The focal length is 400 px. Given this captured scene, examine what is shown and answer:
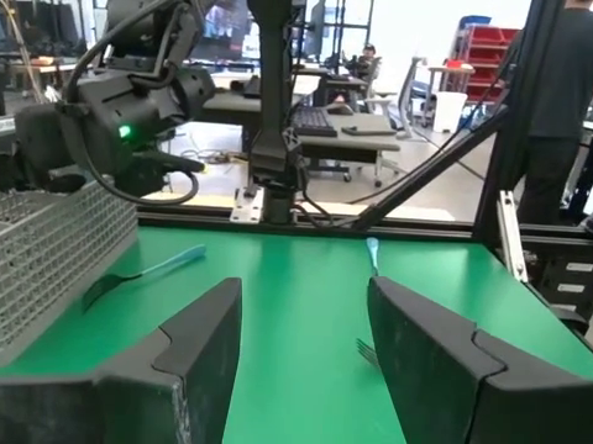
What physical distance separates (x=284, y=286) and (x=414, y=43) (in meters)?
4.753

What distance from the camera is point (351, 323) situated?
47.7cm

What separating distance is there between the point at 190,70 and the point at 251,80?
1042 mm

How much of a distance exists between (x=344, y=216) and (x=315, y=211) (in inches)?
2.24

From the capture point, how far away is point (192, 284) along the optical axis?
52.7 cm

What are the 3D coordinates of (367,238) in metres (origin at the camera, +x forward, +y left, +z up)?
(0.696, -0.121, -0.029)

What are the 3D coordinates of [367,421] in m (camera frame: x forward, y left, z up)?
(0.352, -0.062, -0.175)

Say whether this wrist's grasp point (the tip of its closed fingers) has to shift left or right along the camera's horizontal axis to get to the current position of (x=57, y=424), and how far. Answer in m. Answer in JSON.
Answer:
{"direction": "left", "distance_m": 0.026}

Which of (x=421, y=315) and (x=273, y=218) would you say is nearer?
(x=421, y=315)

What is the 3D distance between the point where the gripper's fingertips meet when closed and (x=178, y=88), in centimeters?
31.9

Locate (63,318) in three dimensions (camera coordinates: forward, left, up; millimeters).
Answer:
(438, 264, -110)

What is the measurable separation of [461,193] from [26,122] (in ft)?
11.510

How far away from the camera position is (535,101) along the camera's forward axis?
62.8 centimetres

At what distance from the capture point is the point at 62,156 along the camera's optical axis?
0.379 m

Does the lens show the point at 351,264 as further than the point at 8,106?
No

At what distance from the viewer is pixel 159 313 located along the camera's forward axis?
46.3 cm

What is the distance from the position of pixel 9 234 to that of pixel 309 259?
38.9cm

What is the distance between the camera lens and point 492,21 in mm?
4604

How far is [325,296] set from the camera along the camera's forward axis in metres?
0.525

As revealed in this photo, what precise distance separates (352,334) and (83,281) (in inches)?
13.18

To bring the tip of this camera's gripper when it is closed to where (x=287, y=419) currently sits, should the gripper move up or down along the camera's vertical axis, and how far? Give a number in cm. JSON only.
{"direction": "down", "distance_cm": 15.3}

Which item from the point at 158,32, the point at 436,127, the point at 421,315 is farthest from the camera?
the point at 436,127

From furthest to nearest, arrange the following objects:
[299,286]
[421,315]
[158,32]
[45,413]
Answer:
[299,286] → [158,32] → [421,315] → [45,413]

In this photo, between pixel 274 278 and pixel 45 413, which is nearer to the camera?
pixel 45 413

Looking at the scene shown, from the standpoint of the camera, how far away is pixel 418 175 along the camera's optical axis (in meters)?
0.670

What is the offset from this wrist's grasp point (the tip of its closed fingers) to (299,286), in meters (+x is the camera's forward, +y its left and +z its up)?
(0.433, 0.001, -0.068)

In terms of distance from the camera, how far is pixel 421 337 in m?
0.078
